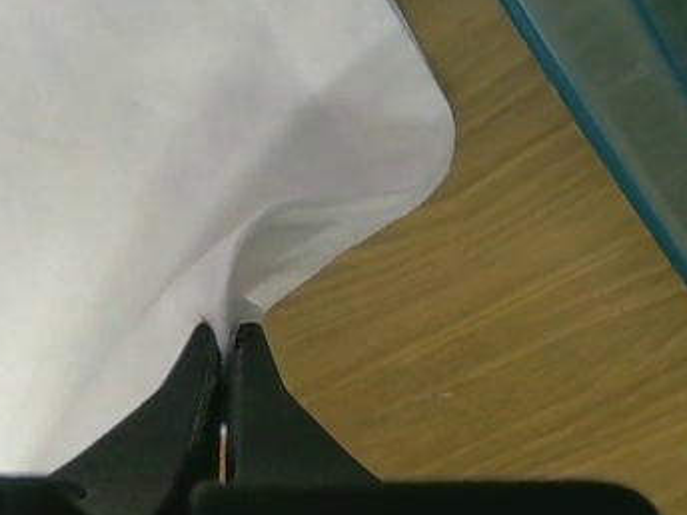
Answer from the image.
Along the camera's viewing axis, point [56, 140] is 19.3 cm out.
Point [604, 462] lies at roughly 26.9 cm from the camera.
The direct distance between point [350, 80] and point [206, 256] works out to 6.4 cm.
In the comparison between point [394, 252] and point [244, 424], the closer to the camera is point [244, 424].
